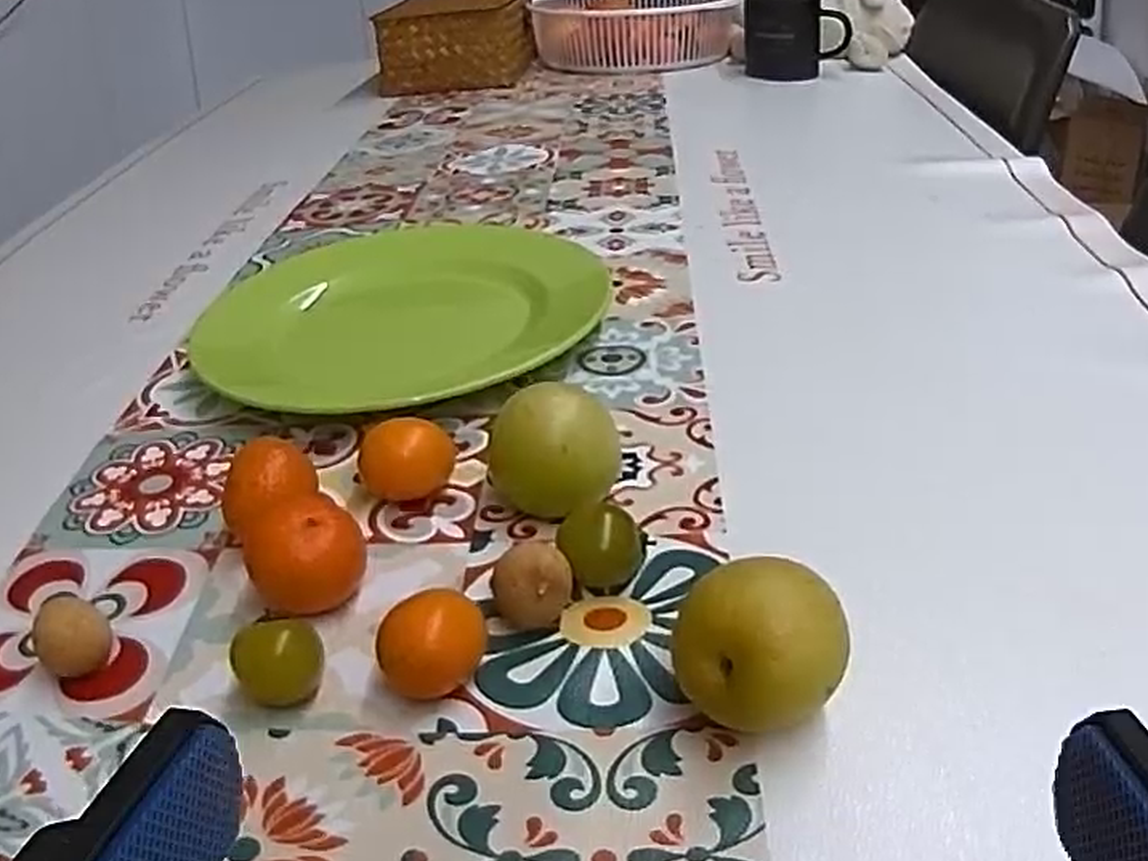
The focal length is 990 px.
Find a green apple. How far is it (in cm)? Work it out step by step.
Location: (763, 632)
Opposite edges: (671, 644), (848, 644)
Size in pixels = 848 − 671 = 177 px
Real size ≈ 4.8 cm
Distance from the camera = focal length × real size / size in pixels = 990 × 4.8 / 177 = 26.8 cm
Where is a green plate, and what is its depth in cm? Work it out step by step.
Location: (425, 313)
Opposite edges: (188, 360), (608, 276)
Size in pixels = √((608 − 188)² + (360 − 276)²) = 428 px
Real size ≈ 21.7 cm
Distance from the camera = focal length × real size / size in pixels = 990 × 21.7 / 428 = 50.2 cm
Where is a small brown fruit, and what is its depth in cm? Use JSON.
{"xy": [533, 581], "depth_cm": 30.1}
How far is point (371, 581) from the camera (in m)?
0.335
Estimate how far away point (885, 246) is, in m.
0.589
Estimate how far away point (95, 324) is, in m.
0.547
